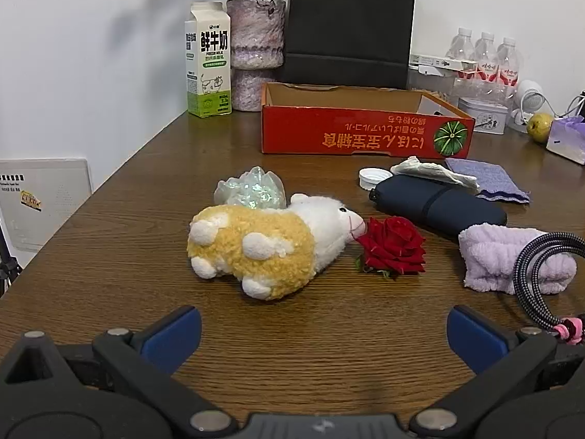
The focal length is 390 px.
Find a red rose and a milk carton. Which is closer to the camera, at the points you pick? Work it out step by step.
Red rose: pixel (391, 243), depth ~ 30.2 cm
Milk carton: pixel (207, 30), depth ~ 64.8 cm
Compare the depths: 30.2 < 64.8
Closer: red rose
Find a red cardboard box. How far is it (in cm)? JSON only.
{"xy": [305, 119], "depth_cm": 51.9}
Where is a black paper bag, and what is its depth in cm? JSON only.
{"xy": [351, 16], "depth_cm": 69.5}
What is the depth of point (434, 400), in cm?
20.0
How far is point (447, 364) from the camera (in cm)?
22.5
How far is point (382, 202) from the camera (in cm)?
39.4
